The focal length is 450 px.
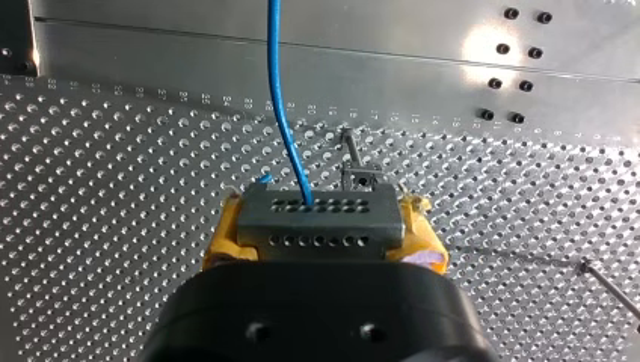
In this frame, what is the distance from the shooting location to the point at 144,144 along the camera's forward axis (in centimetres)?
44.1

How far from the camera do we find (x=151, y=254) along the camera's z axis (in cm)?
48.6

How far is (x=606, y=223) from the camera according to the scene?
0.480 meters

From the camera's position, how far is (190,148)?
1.454 ft

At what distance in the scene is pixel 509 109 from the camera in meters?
0.433

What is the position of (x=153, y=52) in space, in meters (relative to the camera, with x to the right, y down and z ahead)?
(-0.149, -0.121, 0.409)

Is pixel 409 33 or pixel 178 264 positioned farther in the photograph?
pixel 178 264

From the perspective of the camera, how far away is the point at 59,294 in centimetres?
50.4

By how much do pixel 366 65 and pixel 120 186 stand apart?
0.271 m

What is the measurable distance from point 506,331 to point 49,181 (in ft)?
1.722

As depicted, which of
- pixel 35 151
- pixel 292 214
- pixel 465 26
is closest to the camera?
pixel 292 214

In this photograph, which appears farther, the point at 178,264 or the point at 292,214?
the point at 178,264

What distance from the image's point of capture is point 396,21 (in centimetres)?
40.2

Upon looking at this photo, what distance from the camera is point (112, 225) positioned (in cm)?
47.3

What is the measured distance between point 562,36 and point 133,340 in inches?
21.63

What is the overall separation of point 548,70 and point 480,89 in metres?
0.063

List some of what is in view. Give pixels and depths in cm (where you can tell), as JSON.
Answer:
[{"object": "blue cable", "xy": [283, 113]}, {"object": "grey connector", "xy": [317, 207], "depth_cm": 12.3}]

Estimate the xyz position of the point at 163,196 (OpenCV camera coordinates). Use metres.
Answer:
(-0.159, 0.011, 0.463)
